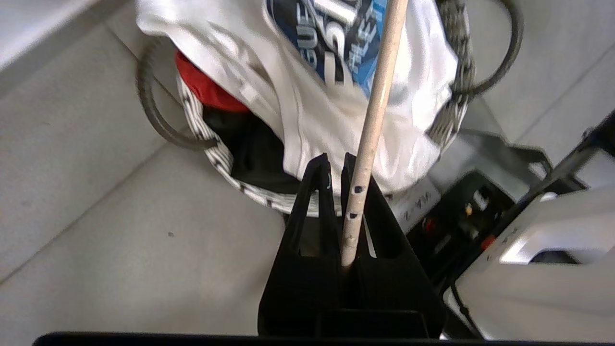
At what distance from the camera does the garment at (307, 106) appear (centimeters)? Reply in plain English. Answer: 30.8 cm, roughly.
Depth estimate for the surface at (249, 303), please. Report lengths in centimeters. Reply in plain English. Answer: Roughly 78.8 cm from the viewpoint.
What's the distance to the surface at (457, 226) from the camera position (centimeters)? Reply in plain English. Answer: Estimated at 59.1 cm.
How far is the surface at (89, 39) from where the picture was taken (centimeters)? Reply in plain English. Answer: Maybe 60.0 cm.
Can you tell how far the surface at (69, 175) is from the camera (centimeters)? Reply in plain English. Answer: I'd estimate 62.6 cm.
Tell me: the surface at (501, 15) or the surface at (141, 242), which is nearer the camera? Reply in plain English. Answer: The surface at (141, 242) is closer to the camera.
Quick one: depth of the surface at (188, 232) (centimeters)? Reply in plain English. Answer: I'd say 71.1 cm.
